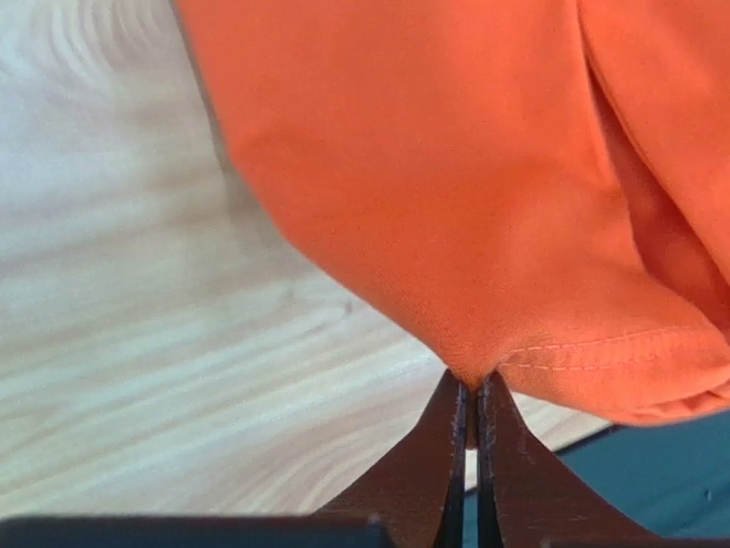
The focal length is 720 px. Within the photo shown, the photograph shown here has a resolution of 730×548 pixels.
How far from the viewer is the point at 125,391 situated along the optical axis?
0.672 feet

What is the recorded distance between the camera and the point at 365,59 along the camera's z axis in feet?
0.615

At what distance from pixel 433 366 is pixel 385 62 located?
0.095m

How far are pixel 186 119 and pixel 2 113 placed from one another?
3.9cm

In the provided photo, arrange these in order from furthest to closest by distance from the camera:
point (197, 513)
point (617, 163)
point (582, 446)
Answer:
1. point (582, 446)
2. point (197, 513)
3. point (617, 163)

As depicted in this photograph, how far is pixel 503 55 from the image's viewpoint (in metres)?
0.193

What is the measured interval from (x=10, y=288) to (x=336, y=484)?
0.109m

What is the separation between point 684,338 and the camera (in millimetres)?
154

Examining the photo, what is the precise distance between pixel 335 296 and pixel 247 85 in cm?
6.3

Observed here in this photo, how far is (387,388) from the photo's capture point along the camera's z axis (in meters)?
0.227

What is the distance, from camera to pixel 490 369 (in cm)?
13.5

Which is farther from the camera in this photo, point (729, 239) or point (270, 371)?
point (270, 371)

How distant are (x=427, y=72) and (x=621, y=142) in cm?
6.0

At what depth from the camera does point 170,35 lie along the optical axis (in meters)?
0.181

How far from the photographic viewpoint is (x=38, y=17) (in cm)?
17.4

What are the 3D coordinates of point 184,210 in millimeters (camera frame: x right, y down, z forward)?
(-45, -16, 195)

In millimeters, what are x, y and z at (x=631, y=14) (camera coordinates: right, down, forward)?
(76, -75, 199)

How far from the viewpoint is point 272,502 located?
0.747ft

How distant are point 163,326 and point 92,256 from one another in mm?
25

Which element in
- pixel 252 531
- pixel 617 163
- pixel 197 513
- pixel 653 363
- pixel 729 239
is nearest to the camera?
pixel 252 531

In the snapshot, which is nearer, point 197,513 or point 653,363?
point 653,363

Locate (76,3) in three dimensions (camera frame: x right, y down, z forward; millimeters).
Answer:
(-64, -61, 175)

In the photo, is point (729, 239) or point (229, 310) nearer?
point (729, 239)
